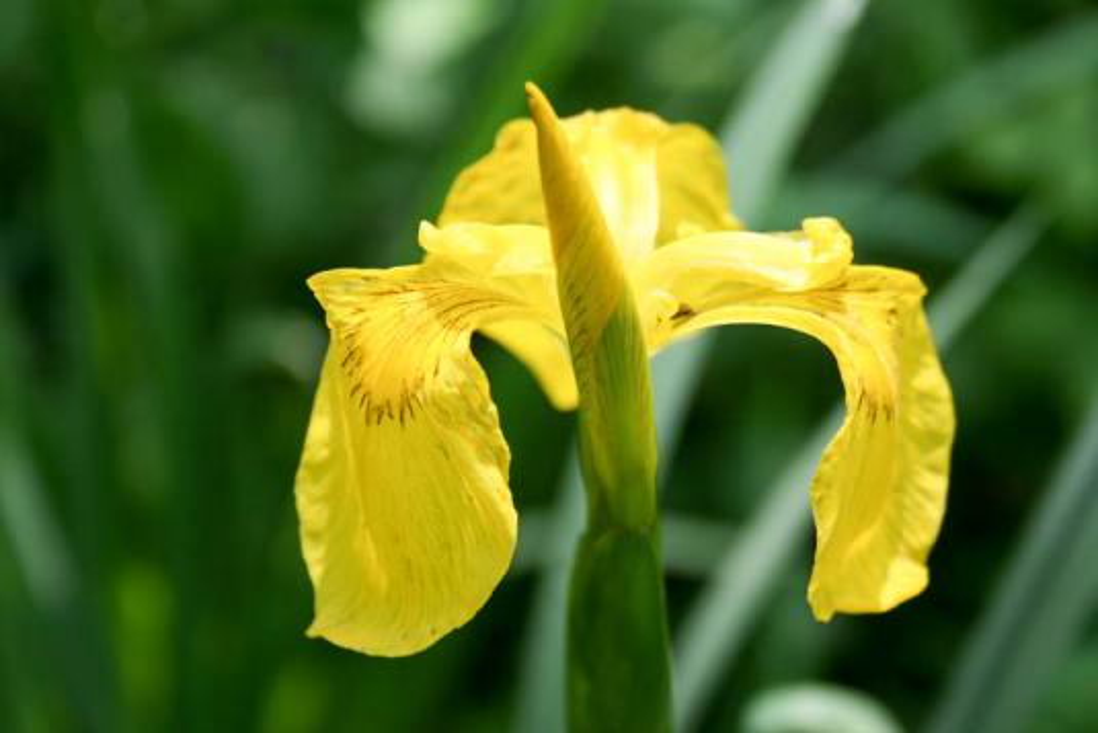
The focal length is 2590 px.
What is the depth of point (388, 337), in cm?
33.6
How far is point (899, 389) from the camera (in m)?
0.339
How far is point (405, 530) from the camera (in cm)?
32.8
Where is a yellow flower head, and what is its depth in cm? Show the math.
Position in the image: (678, 280)
Opposite edges: (308, 428), (924, 317)
Size in pixels = √((924 - 308)² + (428 - 317)²) = 626 px
True size ≈ 8.1 cm
Distance = focal length × true size / size in pixels = 2590 × 8.1 / 626 = 33.5 cm
